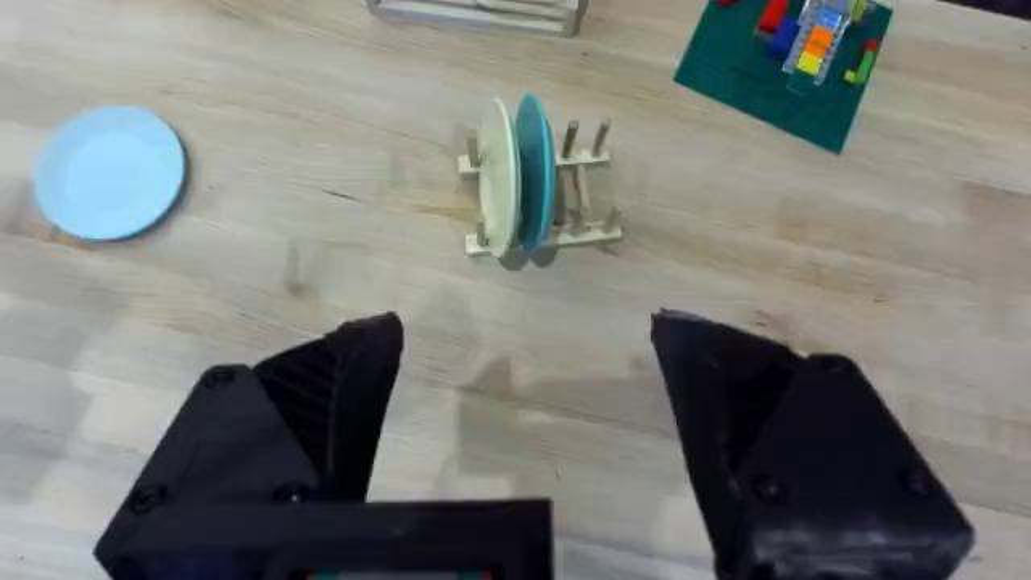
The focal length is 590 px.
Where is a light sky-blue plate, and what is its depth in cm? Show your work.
Position in the image: (113, 161)
Opposite edges: (36, 173), (184, 173)
Size in the image = 184 - 36 = 148 px
True size ≈ 11.6 cm
Depth = focal length · true size / size in the image = 590 · 11.6 / 148 = 46.2 cm
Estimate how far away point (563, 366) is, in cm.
46.8
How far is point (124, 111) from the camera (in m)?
0.486
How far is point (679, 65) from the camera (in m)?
0.528
